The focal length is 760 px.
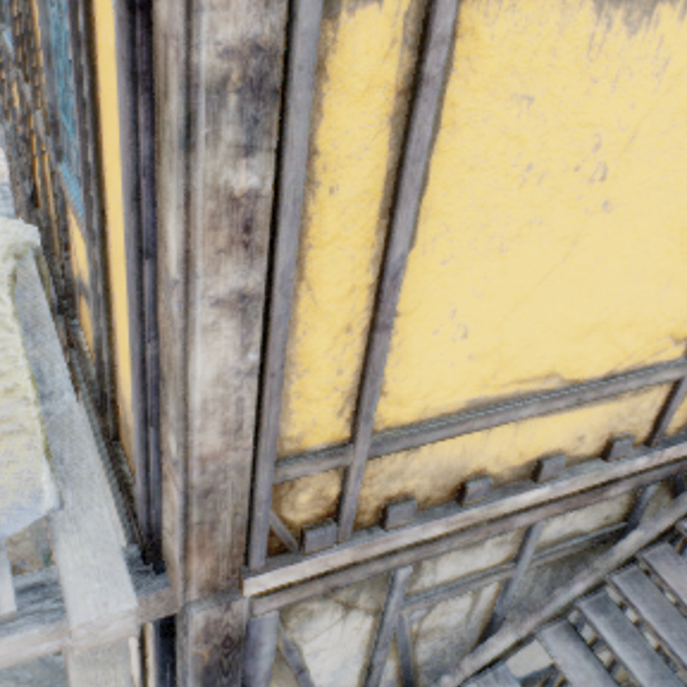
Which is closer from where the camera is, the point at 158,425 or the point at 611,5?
the point at 611,5

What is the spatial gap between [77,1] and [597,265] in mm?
2106

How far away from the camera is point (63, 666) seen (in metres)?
3.36

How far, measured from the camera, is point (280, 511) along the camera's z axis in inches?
116

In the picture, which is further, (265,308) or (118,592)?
(118,592)

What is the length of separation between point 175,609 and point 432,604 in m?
1.33

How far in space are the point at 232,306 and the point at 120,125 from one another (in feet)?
2.00

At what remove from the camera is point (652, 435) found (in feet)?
12.9

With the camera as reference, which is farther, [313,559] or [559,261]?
[313,559]

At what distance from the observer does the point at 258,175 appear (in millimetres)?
2045

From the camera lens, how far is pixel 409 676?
4.30m

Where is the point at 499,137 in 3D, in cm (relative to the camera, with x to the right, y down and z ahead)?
(48, -63, 235)

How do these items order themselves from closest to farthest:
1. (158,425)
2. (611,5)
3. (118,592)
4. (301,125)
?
1. (301,125)
2. (611,5)
3. (158,425)
4. (118,592)

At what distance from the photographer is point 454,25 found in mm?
2045

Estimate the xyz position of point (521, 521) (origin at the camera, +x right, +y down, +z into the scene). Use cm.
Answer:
(85, 85, 370)

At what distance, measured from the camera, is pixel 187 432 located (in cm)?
249

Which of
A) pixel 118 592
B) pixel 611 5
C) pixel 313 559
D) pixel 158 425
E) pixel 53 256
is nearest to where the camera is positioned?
pixel 611 5

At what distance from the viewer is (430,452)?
10.4ft

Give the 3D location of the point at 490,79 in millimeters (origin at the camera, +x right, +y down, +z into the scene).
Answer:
(420, -761, 2203)

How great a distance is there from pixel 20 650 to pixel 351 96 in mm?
2393

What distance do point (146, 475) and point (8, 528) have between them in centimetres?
67

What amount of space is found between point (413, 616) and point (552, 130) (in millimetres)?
2547

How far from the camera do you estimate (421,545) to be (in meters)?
3.42
